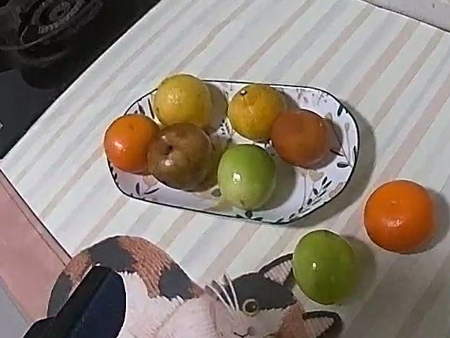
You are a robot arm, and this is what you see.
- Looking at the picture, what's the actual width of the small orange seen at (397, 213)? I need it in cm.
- 6.1 cm
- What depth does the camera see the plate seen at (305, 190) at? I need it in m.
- 0.447 m
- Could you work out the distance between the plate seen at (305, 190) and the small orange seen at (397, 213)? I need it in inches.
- 4.1 in
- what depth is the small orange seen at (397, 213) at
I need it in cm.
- 37.5 cm
